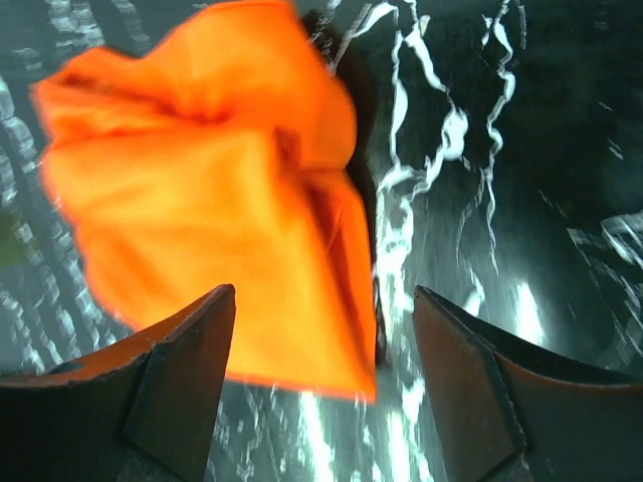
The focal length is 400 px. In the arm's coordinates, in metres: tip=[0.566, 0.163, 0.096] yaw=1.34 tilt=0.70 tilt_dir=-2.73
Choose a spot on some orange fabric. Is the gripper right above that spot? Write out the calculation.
Orange fabric: at (195, 160)
Where the gripper would land: (386, 239)
Error right in the picture ≈ -0.081 m
Error up in the picture ≈ 0.046 m
Picture right, in the arm's axes = (cos(yaw), sin(yaw)) = (cos(1.34), sin(1.34)) = (0.229, 0.973)
Picture up, in the arm's axes = (-sin(yaw), cos(yaw)) = (-0.973, 0.229)
Move = error right · picture right + error up · picture up = -0.081 · (0.229, 0.973) + 0.046 · (-0.973, 0.229) = (-0.063, -0.068) m
New position = tip + move = (0.566, 0.163) + (-0.063, -0.068) = (0.503, 0.095) m
Length of the move = √((-0.063)² + (-0.068)²) = 0.093 m
Lined up (within 0.02 m)? 0.093 ≥ 0.02, so no
